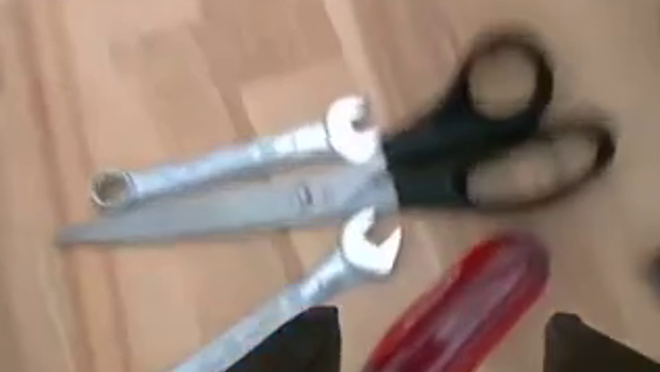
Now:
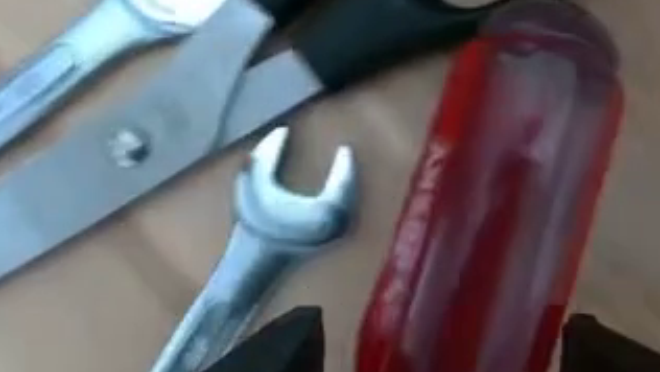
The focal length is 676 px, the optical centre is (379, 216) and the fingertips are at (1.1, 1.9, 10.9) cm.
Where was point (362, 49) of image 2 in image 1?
[424, 195]
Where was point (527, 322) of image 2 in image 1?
[462, 356]
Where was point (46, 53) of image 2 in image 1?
[281, 139]
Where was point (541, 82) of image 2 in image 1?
[512, 260]
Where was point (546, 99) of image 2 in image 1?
[512, 265]
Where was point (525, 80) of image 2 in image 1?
[505, 258]
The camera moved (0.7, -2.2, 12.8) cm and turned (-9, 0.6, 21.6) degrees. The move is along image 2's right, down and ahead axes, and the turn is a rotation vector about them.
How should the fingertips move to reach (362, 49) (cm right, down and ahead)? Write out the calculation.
Same point in image 1: (424, 195)
Lens distortion: small, but the parallax is too slight for a reliable depth
Estimated depth ≈ 12.1 cm
Right of the camera = (x - centre x) * depth / focal length = (362 - 379) * 12.1 / 676 = -0.3 cm
Down from the camera = (y - centre y) * depth / focal length = (49 - 216) * 12.1 / 676 = -3.0 cm
Offset = (right, down, depth) - fingertips = (-0.3, -3.0, 12.1) - (1.1, 1.9, 10.9) = (-1.4, -4.9, 1.2) cm
Would the fingertips close on that exact spot? no
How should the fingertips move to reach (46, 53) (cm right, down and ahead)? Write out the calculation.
Same point in image 1: (281, 139)
Lens distortion: small
Corrected for the turn = (281, 139) rotated by (9, -0.6, -21.6) degrees = (229, 76)
Disparity in x = 229 - 46 = 183 px
Pixels from centre = 229 - 379 = -150 px
Depth = (focal length * move right - pixels from centre * move ahead) / disparity = (676 * 0.7 - (-150) * 12.8) / 183 = (473.2 - (-1920)) / 183 = 2393.2 / 183 = 13.1 cm
Right of the camera = (x - centre x) * depth / focal length = (46 - 379) * 13.1 / 676 = -6.5 cm
Down from the camera = (y - centre y) * depth / focal length = (53 - 216) * 13.1 / 676 = -3.2 cm
Offset = (right, down, depth) - fingertips = (-6.5, -3.2, 13.1) - (1.1, 1.9, 10.9) = (-7.6, -5.1, 2.2) cm
Would the fingertips close on that exact spot? no
